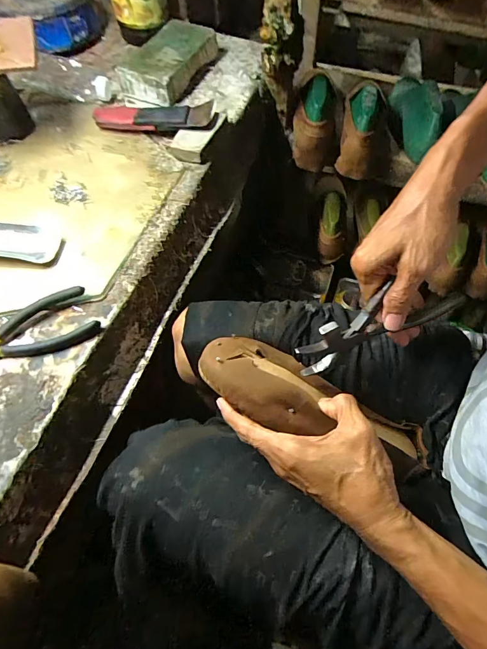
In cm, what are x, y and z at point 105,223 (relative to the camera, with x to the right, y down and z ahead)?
(-17.0, -12.4, 51.1)

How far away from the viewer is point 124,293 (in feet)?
1.483

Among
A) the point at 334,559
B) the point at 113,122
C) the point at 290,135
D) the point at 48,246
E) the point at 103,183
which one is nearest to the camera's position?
the point at 334,559

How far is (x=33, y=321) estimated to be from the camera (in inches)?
17.21

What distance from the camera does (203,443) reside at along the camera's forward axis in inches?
13.53

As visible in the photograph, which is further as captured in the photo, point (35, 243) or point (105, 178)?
point (105, 178)

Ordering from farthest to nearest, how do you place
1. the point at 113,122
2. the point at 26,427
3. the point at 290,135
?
1. the point at 290,135
2. the point at 113,122
3. the point at 26,427

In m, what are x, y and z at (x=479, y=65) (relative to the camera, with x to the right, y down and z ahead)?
(0.805, -0.863, 1.226)

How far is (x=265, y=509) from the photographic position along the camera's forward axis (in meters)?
0.303

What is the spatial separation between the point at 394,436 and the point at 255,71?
2.198ft

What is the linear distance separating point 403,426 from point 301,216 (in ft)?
2.384

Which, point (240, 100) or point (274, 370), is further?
point (240, 100)

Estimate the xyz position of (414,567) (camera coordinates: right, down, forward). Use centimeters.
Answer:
(13.0, 18.4, 24.3)

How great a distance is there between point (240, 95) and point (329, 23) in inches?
16.35

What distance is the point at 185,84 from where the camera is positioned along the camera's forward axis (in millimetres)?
649

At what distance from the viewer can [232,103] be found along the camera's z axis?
64.9 centimetres

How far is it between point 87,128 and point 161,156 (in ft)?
0.458

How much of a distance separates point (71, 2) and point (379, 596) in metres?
0.952

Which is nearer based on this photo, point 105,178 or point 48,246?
point 48,246

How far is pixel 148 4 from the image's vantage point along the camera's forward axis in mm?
700

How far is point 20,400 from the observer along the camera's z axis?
1.260 ft

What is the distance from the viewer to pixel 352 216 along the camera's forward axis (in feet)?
3.237

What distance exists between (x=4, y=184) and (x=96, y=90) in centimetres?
22.4
